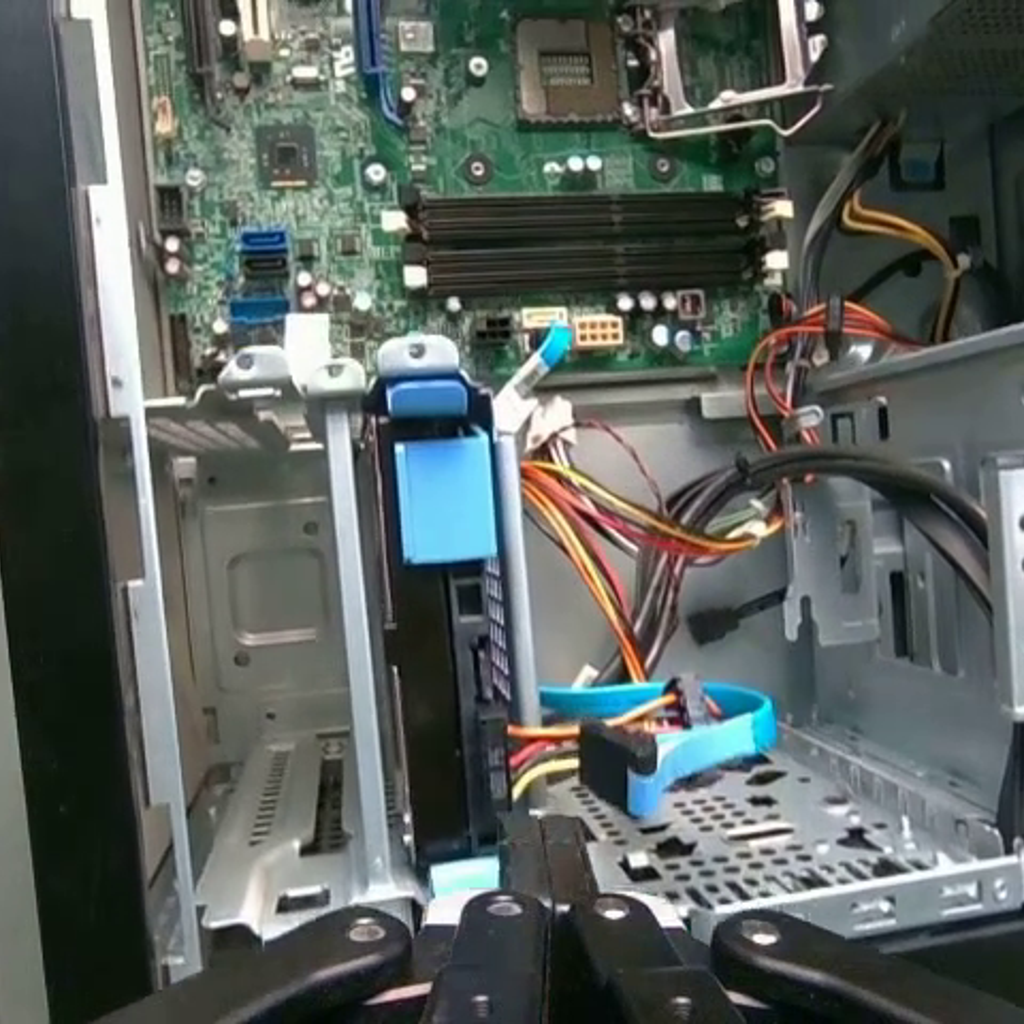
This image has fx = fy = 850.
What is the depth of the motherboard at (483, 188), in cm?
32.5
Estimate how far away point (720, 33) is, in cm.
33.6
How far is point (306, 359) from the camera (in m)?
0.256
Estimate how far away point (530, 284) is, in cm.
32.0
